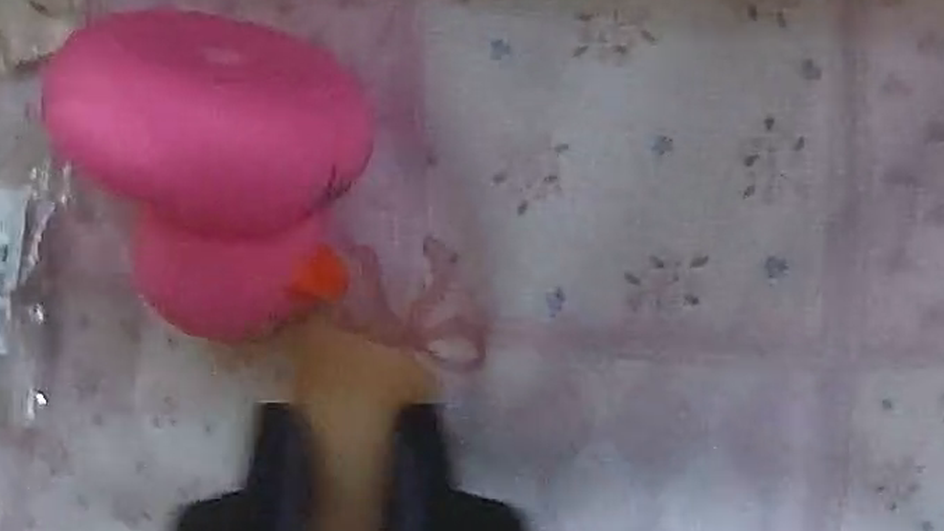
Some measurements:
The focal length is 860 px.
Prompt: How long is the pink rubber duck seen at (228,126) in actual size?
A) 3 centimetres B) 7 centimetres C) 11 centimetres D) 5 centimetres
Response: D

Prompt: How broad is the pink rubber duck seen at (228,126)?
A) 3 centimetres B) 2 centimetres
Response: A

